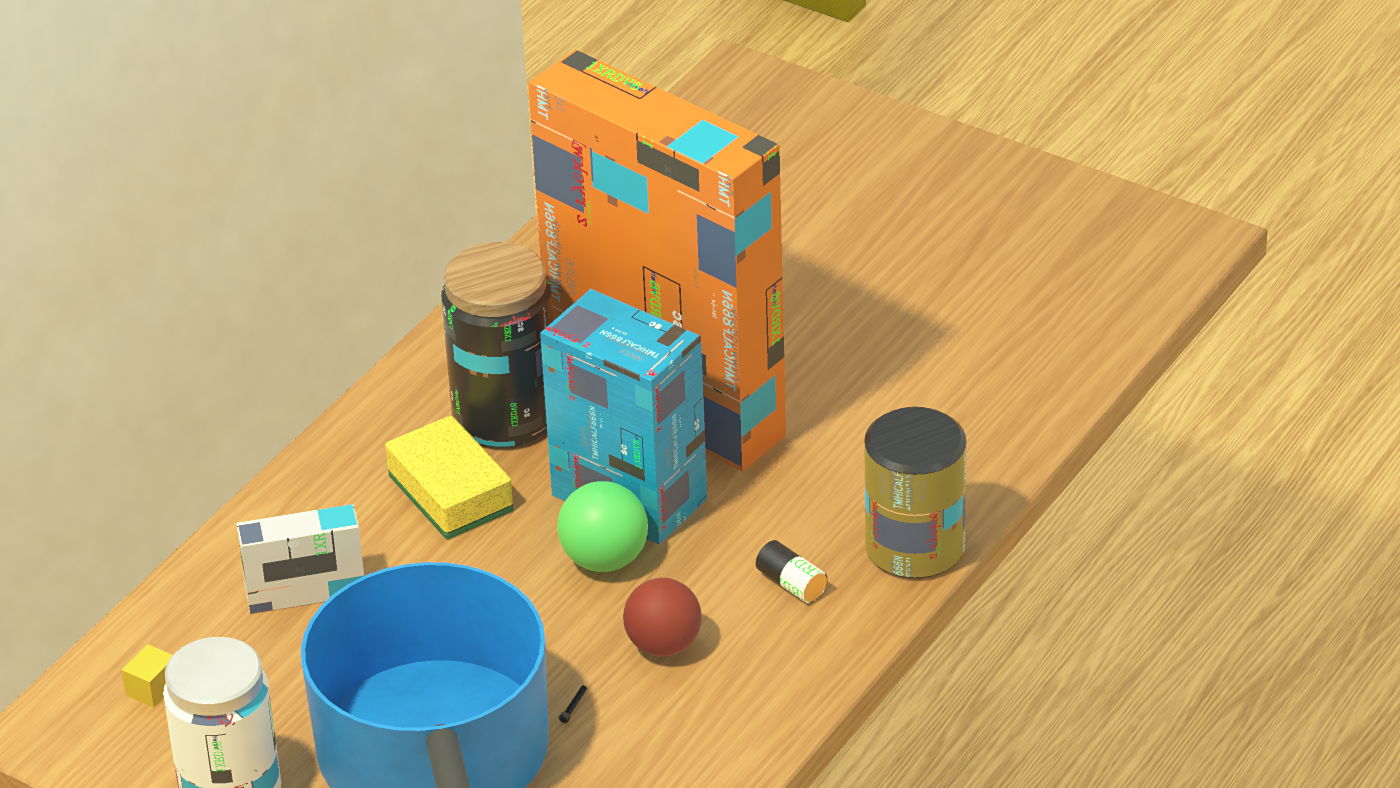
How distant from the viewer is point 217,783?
9.652 feet

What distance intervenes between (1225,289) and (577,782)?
29.44 inches

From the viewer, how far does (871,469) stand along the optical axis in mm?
3098

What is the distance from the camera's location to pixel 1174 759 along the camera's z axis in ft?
14.140

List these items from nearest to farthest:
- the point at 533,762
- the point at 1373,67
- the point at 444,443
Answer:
the point at 533,762 → the point at 444,443 → the point at 1373,67

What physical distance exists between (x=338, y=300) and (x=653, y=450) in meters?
0.666

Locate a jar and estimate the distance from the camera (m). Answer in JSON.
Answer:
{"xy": [497, 341], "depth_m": 3.198}

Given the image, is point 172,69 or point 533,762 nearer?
point 533,762

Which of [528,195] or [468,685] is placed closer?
[468,685]

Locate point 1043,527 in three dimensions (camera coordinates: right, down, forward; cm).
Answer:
(36.8, 14.3, 458.2)

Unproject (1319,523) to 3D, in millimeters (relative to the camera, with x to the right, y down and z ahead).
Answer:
(663, 139, 4574)

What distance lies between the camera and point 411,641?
3.076m

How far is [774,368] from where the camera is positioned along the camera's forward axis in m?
3.218

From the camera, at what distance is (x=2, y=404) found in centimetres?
333.5

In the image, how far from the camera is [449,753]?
288.0 centimetres

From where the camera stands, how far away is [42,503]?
11.250 ft

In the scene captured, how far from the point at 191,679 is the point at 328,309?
837 millimetres

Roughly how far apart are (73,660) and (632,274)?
50.3cm

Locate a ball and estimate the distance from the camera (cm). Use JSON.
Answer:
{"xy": [602, 526], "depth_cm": 311.7}
